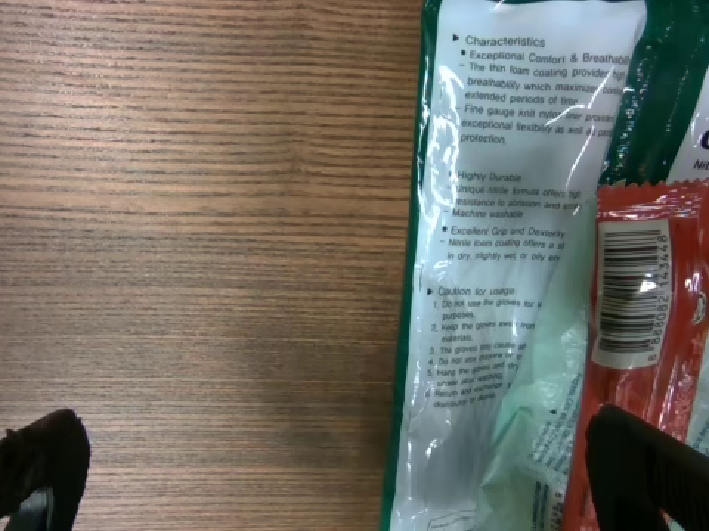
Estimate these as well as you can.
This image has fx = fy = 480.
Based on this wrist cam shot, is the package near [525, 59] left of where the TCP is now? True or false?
false
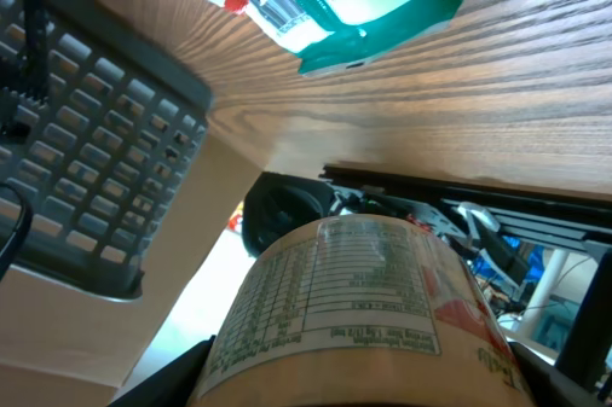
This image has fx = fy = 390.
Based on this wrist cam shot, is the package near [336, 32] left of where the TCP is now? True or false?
true
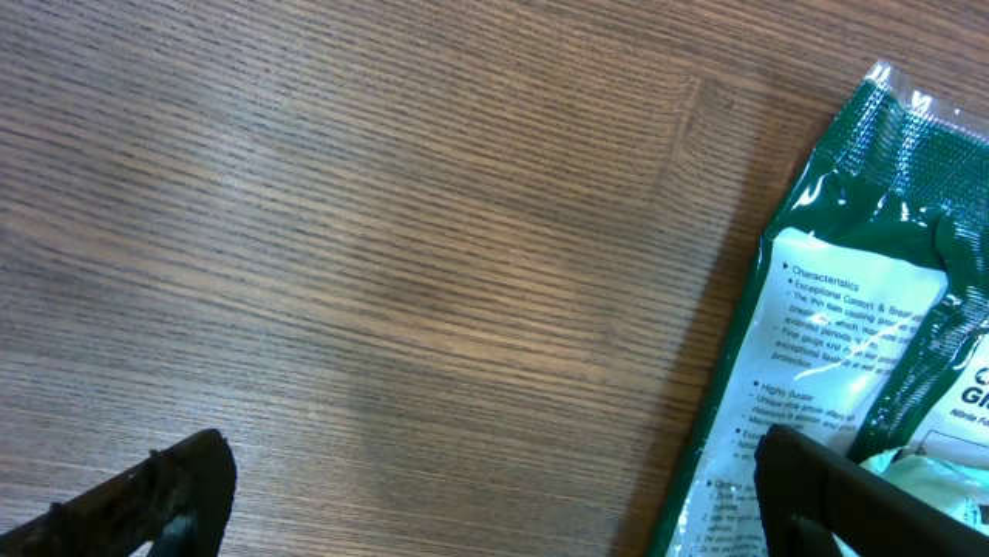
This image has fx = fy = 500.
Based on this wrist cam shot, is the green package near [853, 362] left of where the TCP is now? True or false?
false
